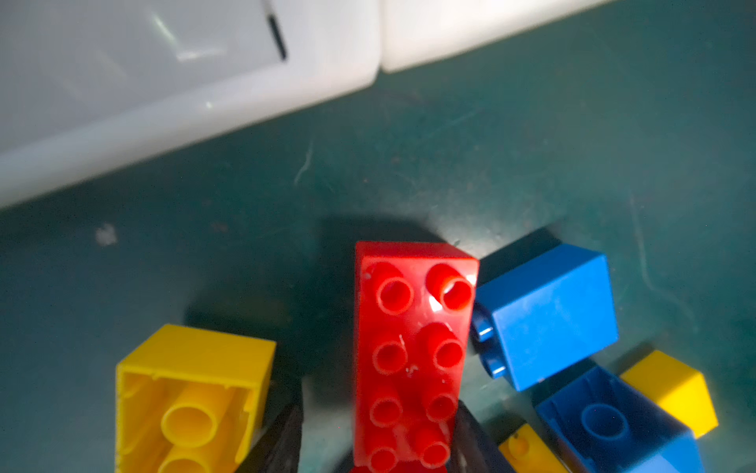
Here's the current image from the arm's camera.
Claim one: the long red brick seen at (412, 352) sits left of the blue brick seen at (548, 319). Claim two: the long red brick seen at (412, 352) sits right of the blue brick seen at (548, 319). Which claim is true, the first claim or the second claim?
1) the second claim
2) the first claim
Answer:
2) the first claim
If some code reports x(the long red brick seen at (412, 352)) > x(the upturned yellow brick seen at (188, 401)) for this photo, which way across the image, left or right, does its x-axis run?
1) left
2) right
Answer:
2) right
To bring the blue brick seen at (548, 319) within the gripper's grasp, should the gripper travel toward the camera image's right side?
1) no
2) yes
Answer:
2) yes
